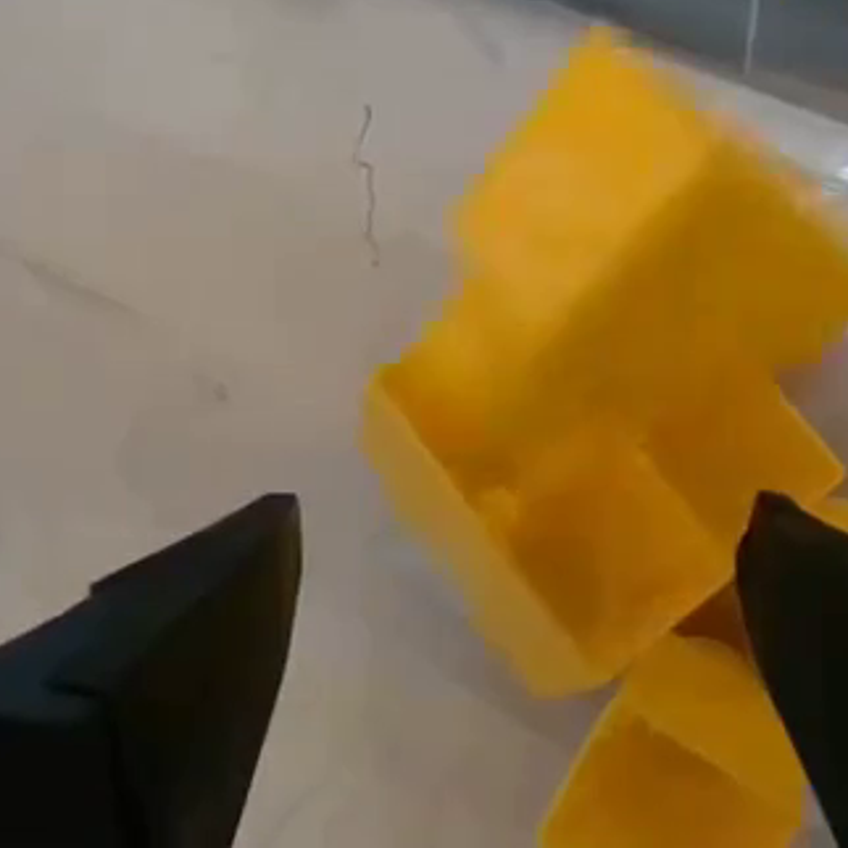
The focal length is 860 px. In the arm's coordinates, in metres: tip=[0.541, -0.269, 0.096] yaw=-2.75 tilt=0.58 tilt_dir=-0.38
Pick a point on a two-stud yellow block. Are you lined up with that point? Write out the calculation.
Two-stud yellow block: at (585, 427)
Where the gripper would land: (613, 494)
Offset right in the image ≈ -0.003 m
Offset up in the image ≈ 0.012 m
Image right, in the arm's axes = (cos(yaw), sin(yaw)) = (cos(-2.75), sin(-2.75)) = (-0.924, -0.382)
Image up, in the arm's axes = (-sin(yaw), cos(yaw)) = (0.382, -0.924)
Move = offset right × image right + offset up × image up = -0.003 × (-0.924, -0.382) + 0.012 × (0.382, -0.924) = (0.007, -0.010) m
New position = tip + move = (0.541, -0.269) + (0.007, -0.010) = (0.548, -0.279) m
Length of the move = √(0.007² + (-0.010)²) = 0.012 m
Lined up (within 0.02 m)? 0.012 < 0.02, so yes
